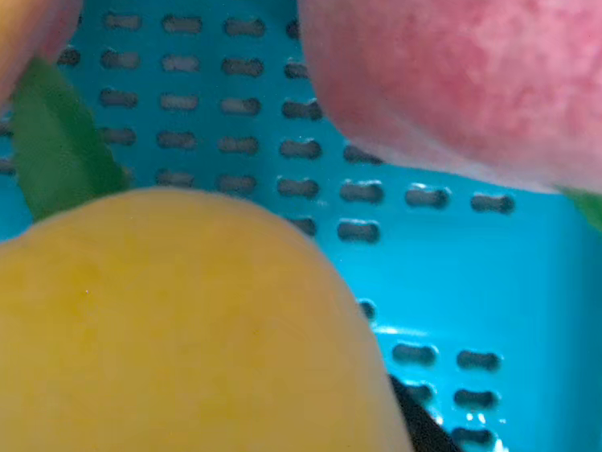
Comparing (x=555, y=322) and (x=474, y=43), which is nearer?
(x=474, y=43)

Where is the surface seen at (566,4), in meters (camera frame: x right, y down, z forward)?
(0.025, -0.021, 0.058)

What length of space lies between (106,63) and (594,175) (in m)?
0.099

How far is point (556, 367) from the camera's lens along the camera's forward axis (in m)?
0.154

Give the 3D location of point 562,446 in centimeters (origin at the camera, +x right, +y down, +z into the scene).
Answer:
(5.7, 4.5, 15.8)

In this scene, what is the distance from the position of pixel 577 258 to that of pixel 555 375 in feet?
0.088

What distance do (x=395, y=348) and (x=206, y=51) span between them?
3.26 inches

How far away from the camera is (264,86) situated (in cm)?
12.8

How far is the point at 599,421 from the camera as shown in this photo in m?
0.151

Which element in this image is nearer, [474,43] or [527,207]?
[474,43]

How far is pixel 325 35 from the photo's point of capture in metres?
0.084

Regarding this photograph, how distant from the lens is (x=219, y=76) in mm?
126

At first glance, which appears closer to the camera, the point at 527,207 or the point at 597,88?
the point at 597,88

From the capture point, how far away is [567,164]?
0.233ft

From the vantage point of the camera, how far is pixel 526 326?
0.151m

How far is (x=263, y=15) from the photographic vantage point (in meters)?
0.124

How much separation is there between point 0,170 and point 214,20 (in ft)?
0.213

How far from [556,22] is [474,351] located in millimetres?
104

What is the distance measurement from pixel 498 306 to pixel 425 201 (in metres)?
0.028

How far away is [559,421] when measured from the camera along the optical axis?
0.157 m

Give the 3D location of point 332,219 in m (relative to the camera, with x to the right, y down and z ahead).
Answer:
(0.006, -0.002, 0.138)
